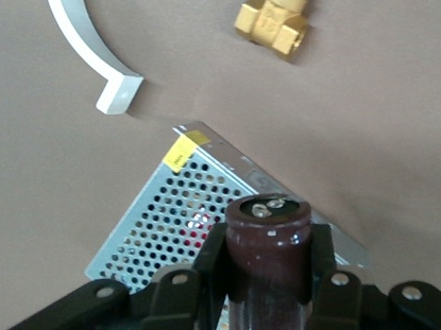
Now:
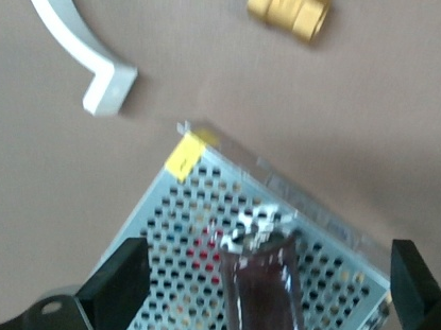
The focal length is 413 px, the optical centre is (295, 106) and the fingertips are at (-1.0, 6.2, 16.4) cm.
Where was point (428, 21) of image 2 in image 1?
[391, 41]
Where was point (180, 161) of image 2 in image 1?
[175, 157]
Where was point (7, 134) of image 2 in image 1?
[33, 128]
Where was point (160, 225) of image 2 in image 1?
[159, 209]
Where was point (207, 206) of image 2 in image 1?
[197, 194]
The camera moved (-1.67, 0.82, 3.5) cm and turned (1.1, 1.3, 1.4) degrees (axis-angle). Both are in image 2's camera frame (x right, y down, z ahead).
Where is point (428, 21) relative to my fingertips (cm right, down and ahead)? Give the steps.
In image 1: (391, 41)
Lens distortion: small
Without the rotation = (391, 41) rotated by (-1.1, -1.3, -1.4) degrees = (379, 47)
Parallax in x = 379 - 428 = -49 px
Pixels from centre = 379 - 295 = 84 px
Depth = (focal length * move right - pixels from centre * move ahead) / parallax = (413 * (-1.67) - 84 * 3.5) / (-49) = (-689.71 - 294) / (-49) = -983.71 / (-49) = 20.1 cm
Right of the camera = (x - centre x) * depth / focal length = (428 - 295) * 20.1 / 413 = 6.5 cm
Down from the camera = (y - centre y) * depth / focal length = (21 - 106) * 20.1 / 413 = -4.1 cm
Offset = (right, down, depth) - fingertips = (6.5, -4.1, 20.1) - (-1.0, 6.2, 16.4) = (7.5, -10.3, 3.7) cm
Between the fingers? no
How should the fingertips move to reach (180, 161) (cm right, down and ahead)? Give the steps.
In image 1: (175, 157)
Lens distortion: small
Without the rotation = (175, 157) rotated by (-1.1, -1.3, -1.4) degrees = (166, 169)
Parallax in x = 166 - 180 = -14 px
Pixels from centre = 166 - 295 = -129 px
Depth = (focal length * move right - pixels from centre * move ahead) / parallax = (413 * (-1.67) - (-129) * 3.5) / (-14) = (-689.71 - (-451.5)) / (-14) = -238.21 / (-14) = 17.0 cm
Right of the camera = (x - centre x) * depth / focal length = (180 - 295) * 17.0 / 413 = -4.7 cm
Down from the camera = (y - centre y) * depth / focal length = (161 - 106) * 17.0 / 413 = 2.3 cm
Offset = (right, down, depth) - fingertips = (-4.7, 2.3, 17.0) - (-1.0, 6.2, 16.4) = (-3.7, -3.9, 0.6) cm
Between the fingers? no
